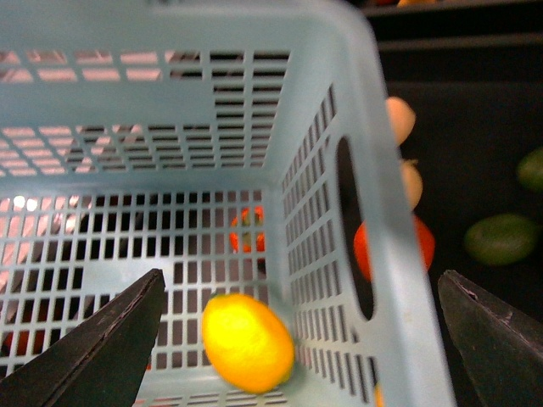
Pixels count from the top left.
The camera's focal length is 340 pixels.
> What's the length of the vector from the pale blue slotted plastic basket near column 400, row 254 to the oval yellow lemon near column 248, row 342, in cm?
About 16.1 cm
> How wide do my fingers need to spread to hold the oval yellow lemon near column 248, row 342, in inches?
About 3.5 in
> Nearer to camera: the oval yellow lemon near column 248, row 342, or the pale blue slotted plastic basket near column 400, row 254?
The pale blue slotted plastic basket
